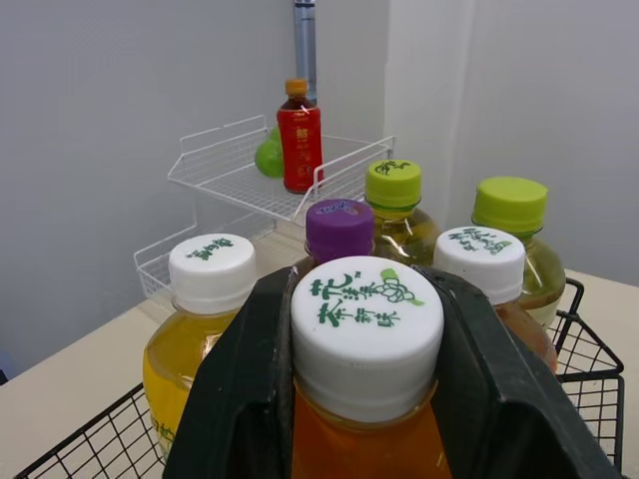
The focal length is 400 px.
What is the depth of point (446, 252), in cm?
12.2
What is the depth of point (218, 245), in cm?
13.8
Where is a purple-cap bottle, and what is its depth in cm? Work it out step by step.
Position in the image: (340, 225)
Edges: (307, 231), (372, 231)
Size in the image = 372 - 307 = 65 px
Real size ≈ 2.6 cm
Depth = focal length * real size / size in the image = 400 * 2.6 / 65 = 16.0 cm
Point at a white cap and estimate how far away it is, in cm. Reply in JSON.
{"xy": [366, 314], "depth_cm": 7.4}
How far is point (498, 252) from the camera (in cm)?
13.4
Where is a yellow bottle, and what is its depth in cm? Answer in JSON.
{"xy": [406, 234], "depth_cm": 21.4}
